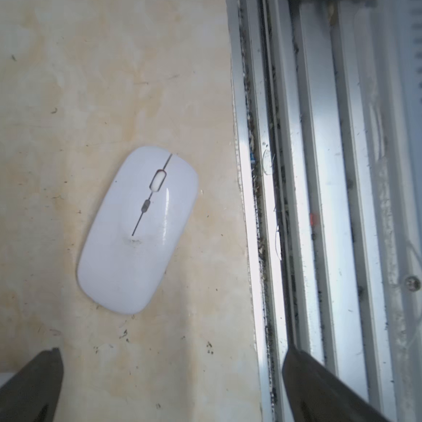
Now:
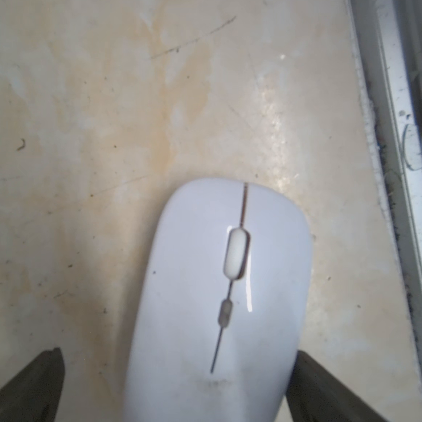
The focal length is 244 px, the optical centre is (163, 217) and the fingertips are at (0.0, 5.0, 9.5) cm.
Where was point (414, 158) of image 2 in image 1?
[268, 168]
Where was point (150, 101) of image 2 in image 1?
[128, 104]
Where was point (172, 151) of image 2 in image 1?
[135, 132]
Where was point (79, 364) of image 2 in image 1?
[57, 241]
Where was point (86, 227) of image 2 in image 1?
[79, 162]
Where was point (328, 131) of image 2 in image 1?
[216, 139]
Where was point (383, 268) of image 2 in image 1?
[236, 215]
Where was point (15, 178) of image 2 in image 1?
[46, 127]
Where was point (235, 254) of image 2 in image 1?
[157, 180]
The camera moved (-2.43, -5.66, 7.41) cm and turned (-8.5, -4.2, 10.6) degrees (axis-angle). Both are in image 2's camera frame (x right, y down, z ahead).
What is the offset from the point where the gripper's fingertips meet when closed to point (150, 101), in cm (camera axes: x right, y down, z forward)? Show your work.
Match in image 1: (128, 104)
Lens distortion: small, but non-square pixels can throw off triangulation
Depth ≈ 9.6 cm
Right of the camera ≈ -0.5 cm
Down from the camera ≈ -4.3 cm
From the fingertips = (right, down, depth) - fingertips = (-0.5, -4.3, 9.6) - (0.0, 5.0, 9.5) = (-0.5, -9.3, 0.1) cm
Is that point where the fingertips would close? no
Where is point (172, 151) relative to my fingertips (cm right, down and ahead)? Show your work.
Match in image 1: (135, 132)
Lens distortion: small, but non-square pixels can throw off triangulation
Depth ≈ 9.7 cm
Right of the camera = (x - centre x) · depth / focal length = (172 - 163) · 9.7 / 244 = 0.4 cm
Down from the camera = (y - centre y) · depth / focal length = (151 - 217) · 9.7 / 244 = -2.6 cm
From the fingertips = (right, down, depth) - fingertips = (0.4, -2.6, 9.7) - (0.0, 5.0, 9.5) = (0.4, -7.6, 0.2) cm
Is that point where the fingertips would close? no
